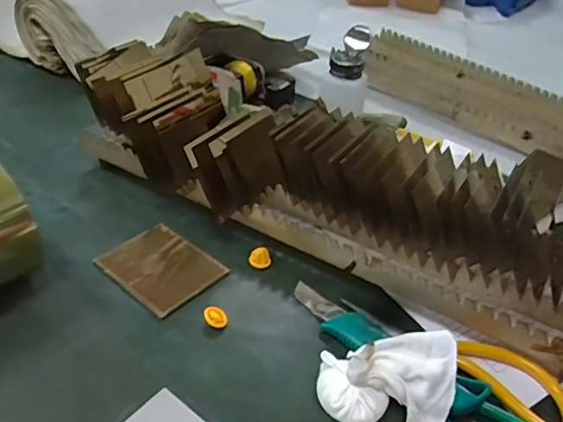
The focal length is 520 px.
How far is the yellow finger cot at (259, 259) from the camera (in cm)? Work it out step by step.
Edge pixels: (248, 259), (271, 259)
Actual size ~ 2.3 cm
Apparent size = 271 - 248 = 23 px
Depth = focal length * actual size / apparent size = 520 * 2.3 / 23 = 52.0 cm
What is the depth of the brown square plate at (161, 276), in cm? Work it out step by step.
Edge pixels: (93, 260), (229, 271)
Actual size ~ 12.8 cm
Apparent size = sqrt((229 - 93)**2 + (271 - 260)**2) = 136 px
Depth = focal length * actual size / apparent size = 520 * 12.8 / 136 = 48.9 cm
